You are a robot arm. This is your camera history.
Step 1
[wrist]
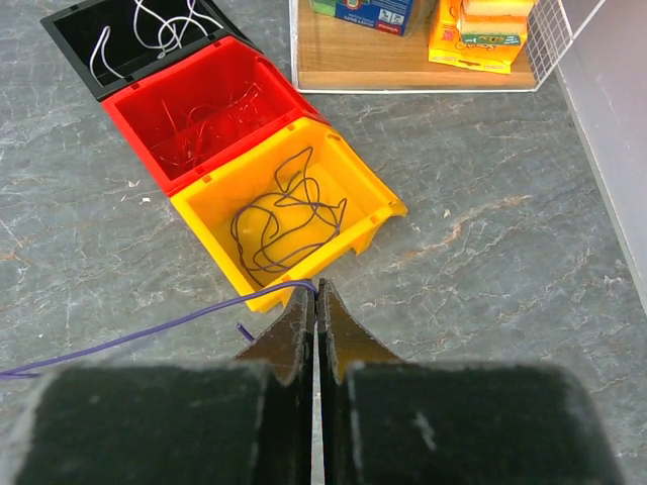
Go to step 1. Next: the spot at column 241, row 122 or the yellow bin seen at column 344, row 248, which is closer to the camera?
the yellow bin seen at column 344, row 248
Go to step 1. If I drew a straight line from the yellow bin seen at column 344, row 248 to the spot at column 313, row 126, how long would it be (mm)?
121 mm
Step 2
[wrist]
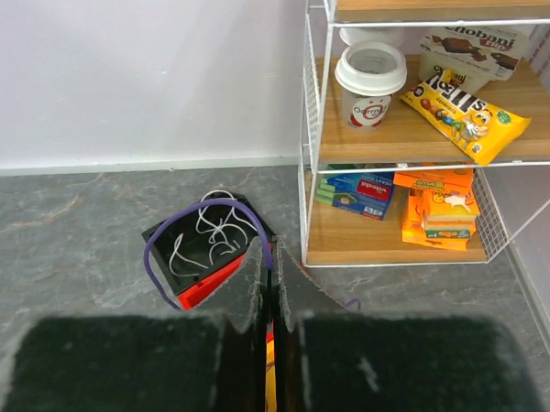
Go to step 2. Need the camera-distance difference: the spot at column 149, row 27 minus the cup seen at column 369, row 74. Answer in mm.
170 mm
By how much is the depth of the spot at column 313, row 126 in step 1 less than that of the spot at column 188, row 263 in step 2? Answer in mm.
227 mm
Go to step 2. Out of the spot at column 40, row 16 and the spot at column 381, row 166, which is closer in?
the spot at column 381, row 166
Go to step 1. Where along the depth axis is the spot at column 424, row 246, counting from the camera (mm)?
405 mm
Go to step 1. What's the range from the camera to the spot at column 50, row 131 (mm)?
426 mm
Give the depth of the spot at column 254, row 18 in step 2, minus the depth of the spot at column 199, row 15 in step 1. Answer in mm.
74 mm
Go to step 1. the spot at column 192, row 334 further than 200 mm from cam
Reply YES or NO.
YES
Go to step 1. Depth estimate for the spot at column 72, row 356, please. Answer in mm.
347 mm
